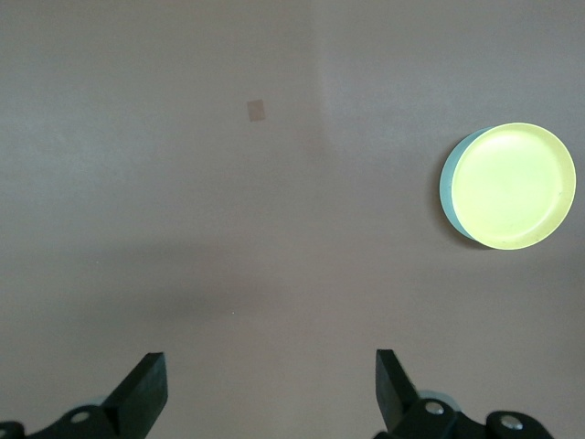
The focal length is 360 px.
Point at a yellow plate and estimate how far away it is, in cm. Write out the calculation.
Pixel: (515, 180)
Endpoints: (467, 232), (559, 140)
Size in pixels = √((559 − 467)² + (232 − 140)²) = 130 px
Physical size ≈ 18.2 cm
Distance = focal length × physical size ÷ size in pixels = 360 × 18.2 ÷ 130 = 50.4 cm
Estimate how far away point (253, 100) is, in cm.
52.3
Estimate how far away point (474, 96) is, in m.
0.53
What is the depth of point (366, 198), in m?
0.55
